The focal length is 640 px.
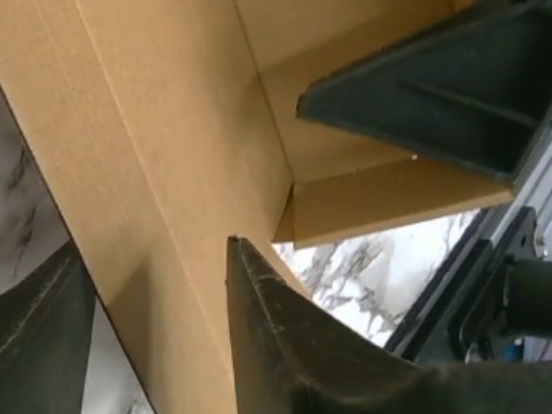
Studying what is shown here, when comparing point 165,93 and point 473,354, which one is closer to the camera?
point 165,93

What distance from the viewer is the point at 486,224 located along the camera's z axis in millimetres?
548

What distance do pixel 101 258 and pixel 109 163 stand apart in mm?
25

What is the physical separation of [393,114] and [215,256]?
8.4 centimetres

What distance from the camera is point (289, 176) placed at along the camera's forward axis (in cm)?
30.7

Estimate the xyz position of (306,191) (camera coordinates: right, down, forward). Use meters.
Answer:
(0.014, -0.008, 0.304)

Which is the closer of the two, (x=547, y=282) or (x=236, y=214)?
(x=236, y=214)

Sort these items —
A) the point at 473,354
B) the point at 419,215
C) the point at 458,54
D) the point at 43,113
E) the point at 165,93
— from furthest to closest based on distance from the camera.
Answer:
the point at 473,354 > the point at 419,215 > the point at 458,54 > the point at 165,93 > the point at 43,113

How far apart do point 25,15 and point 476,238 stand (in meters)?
0.459

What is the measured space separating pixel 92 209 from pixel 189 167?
0.064 metres

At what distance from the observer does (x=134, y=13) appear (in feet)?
0.590

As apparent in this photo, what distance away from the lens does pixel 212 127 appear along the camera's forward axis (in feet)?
0.740

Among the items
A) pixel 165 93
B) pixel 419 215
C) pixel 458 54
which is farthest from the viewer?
pixel 419 215

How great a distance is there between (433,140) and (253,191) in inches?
2.78

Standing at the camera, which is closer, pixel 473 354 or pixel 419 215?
pixel 419 215

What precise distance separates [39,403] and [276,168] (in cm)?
20.9

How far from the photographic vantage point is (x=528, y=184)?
635 mm

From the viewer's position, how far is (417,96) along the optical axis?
0.233 m

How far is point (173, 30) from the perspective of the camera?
0.675ft

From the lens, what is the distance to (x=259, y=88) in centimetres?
28.7

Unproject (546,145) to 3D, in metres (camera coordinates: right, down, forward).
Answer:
(0.269, -0.063, 0.679)

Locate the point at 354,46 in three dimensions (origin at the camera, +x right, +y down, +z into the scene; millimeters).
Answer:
(32, -68, 273)

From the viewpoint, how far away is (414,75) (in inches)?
8.99
